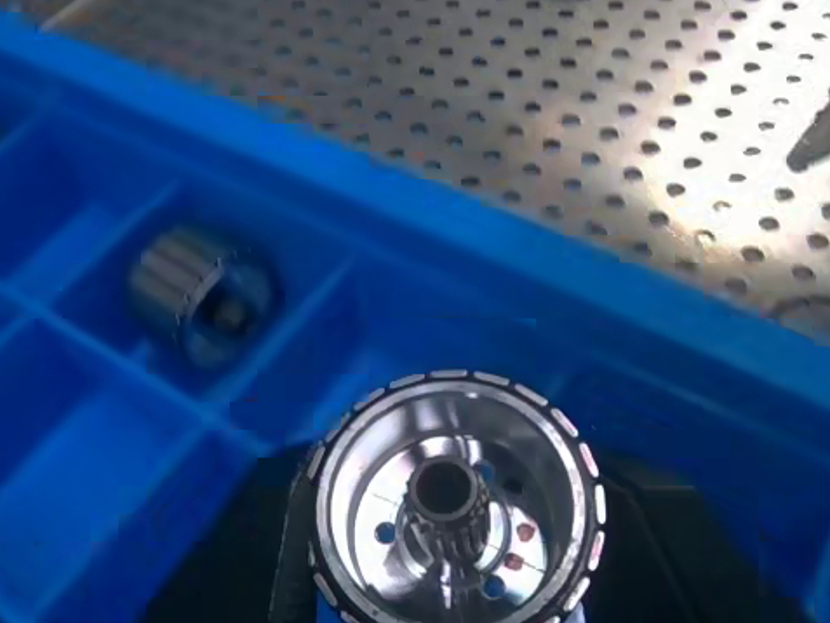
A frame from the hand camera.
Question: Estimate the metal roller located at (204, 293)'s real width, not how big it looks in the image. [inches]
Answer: That'd be about 1.4 inches.

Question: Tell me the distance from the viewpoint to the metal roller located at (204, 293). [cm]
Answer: I'd estimate 17.2 centimeters.

